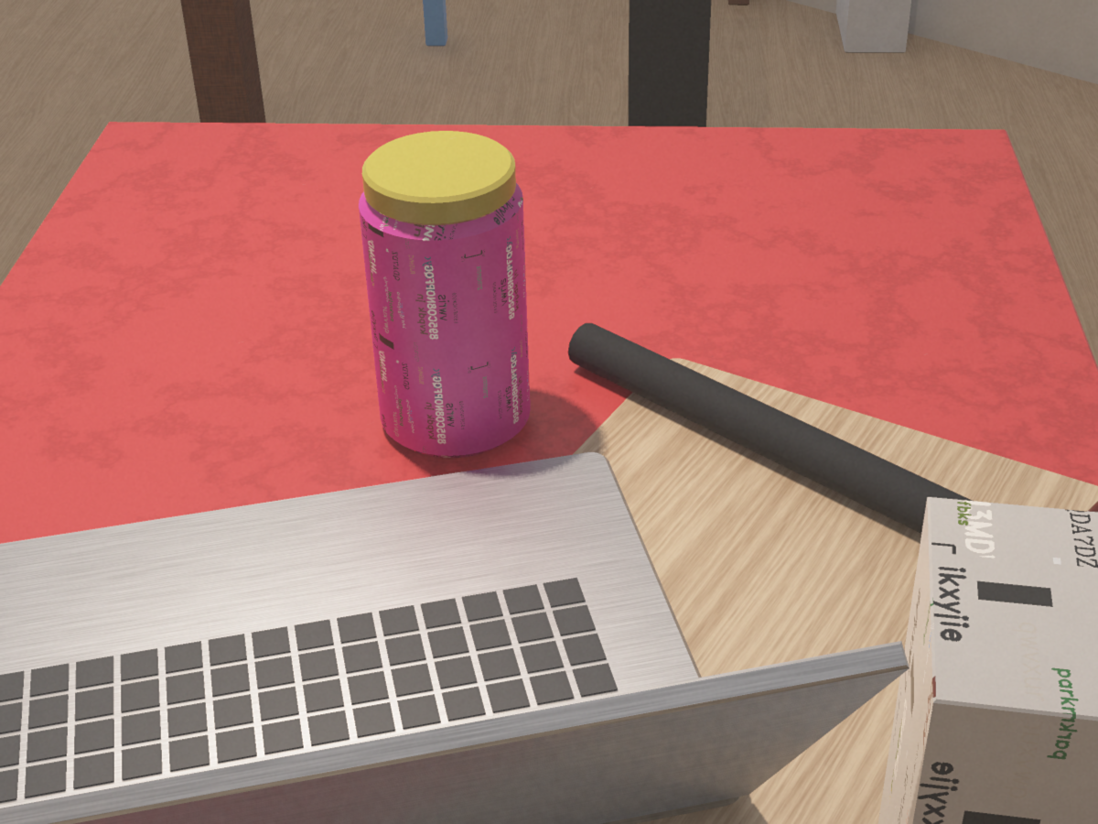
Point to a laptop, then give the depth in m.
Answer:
(384,656), 0.692 m

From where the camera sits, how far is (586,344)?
87.4 centimetres

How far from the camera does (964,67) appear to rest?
3.500 m

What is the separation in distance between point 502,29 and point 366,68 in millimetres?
366

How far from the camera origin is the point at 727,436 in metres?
0.824

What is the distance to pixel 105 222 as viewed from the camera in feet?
3.427

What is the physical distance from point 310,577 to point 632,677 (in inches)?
6.34

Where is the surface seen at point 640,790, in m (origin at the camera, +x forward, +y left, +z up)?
(0.559, -0.032, -0.133)

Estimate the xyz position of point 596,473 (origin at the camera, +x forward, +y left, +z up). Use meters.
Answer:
(0.795, -0.024, -0.031)

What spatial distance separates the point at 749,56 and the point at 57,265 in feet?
9.110

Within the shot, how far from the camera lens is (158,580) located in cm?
73.7

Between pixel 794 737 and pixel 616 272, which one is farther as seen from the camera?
pixel 616 272

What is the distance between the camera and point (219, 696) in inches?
26.58

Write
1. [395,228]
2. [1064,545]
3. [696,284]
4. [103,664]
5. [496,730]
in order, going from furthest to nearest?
[696,284]
[395,228]
[103,664]
[1064,545]
[496,730]

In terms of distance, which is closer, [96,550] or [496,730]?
[496,730]

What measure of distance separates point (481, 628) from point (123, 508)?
0.213 m

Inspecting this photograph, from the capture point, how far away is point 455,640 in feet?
2.291

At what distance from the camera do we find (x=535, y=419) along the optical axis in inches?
33.64
